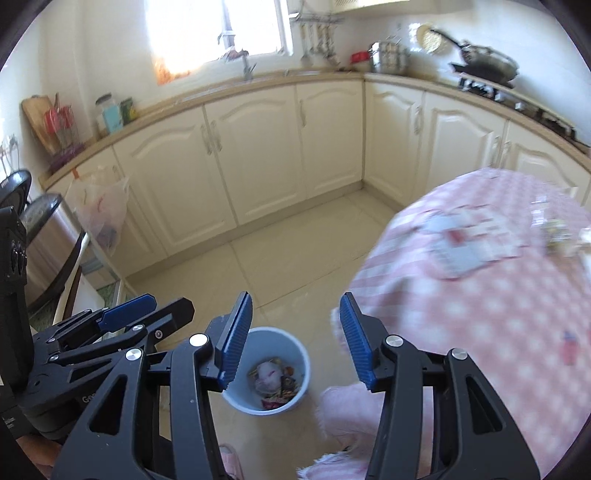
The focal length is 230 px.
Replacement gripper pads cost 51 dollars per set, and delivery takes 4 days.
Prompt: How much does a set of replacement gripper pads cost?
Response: 51 dollars

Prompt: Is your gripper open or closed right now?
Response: My gripper is open, with a gap between its blue-padded fingers.

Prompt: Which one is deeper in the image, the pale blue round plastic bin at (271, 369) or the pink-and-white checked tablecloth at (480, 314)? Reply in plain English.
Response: Between the pink-and-white checked tablecloth at (480, 314) and the pale blue round plastic bin at (271, 369), the one lying at greater depth is the pale blue round plastic bin.

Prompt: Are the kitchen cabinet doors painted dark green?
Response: No, they're white.

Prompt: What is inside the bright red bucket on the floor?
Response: The bucket on the floor is pale blue, not red, and it has some rubbish in it.

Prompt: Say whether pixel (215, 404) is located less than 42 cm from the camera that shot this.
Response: No.

